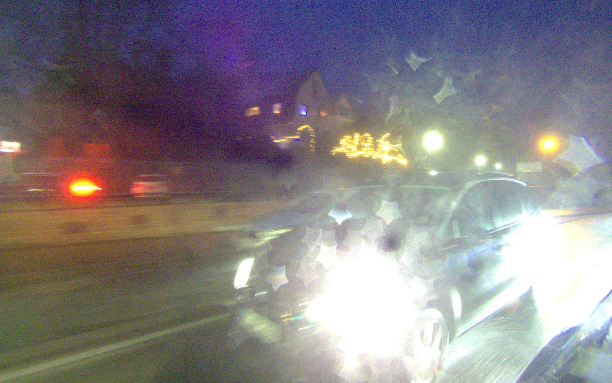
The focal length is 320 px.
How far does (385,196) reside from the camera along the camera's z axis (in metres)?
4.31

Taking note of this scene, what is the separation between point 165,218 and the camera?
29.9 feet

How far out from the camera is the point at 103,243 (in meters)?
7.97

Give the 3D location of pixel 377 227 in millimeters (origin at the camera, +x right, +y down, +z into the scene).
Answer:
(1078, 538, 4523)

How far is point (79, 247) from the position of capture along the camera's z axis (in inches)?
297

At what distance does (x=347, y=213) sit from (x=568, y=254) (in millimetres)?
6605

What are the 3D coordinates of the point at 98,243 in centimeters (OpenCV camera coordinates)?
(-509, 134, 791)

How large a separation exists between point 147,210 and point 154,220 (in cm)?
32

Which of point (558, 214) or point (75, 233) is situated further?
point (558, 214)

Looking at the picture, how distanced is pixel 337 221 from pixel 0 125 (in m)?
50.7

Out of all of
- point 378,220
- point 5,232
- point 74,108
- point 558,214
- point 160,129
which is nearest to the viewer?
point 378,220

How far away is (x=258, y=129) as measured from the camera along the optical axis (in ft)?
84.0

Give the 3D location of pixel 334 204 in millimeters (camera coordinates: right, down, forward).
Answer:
(408, 197, 3949)

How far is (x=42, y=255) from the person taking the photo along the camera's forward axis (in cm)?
643

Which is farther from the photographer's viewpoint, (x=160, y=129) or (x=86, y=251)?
(x=160, y=129)

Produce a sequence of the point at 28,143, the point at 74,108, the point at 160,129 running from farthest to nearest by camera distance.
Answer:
the point at 28,143
the point at 160,129
the point at 74,108

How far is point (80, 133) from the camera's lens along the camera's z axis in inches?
826

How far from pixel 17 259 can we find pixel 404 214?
708 centimetres

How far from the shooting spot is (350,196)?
398 centimetres

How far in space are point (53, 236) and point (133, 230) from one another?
67.0 inches

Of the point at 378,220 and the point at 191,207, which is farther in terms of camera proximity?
the point at 191,207

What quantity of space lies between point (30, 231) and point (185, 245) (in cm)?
355

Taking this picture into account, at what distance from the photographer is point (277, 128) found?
30.4 meters
